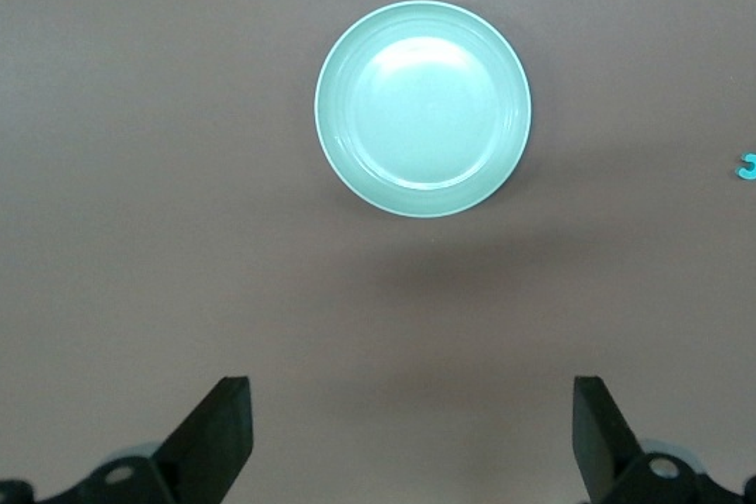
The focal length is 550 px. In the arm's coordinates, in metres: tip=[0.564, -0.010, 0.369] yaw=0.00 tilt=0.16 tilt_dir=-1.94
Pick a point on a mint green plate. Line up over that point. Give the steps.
Mint green plate: at (423, 97)
Going straight down, the gripper lands at: (458, 158)
Error right in the image ≈ -0.032 m
Error up in the image ≈ 0.057 m
Image right, in the arm's axes = (cos(yaw), sin(yaw)) = (cos(0.00), sin(0.00)) = (1.000, 0.000)
Image up, in the arm's axes = (-sin(yaw), cos(yaw)) = (0.000, 1.000)
Move = error right × image right + error up × image up = -0.032 × (1.000, 0.000) + 0.057 × (0.000, 1.000) = (-0.032, 0.057) m
Target = tip + move = (0.564, -0.010) + (-0.032, 0.057) = (0.532, 0.047) m
Length of the move = √((-0.032)² + 0.057²) = 0.065 m
Lined up before moving (within 0.02 m)? 0.065 ≥ 0.02, so no
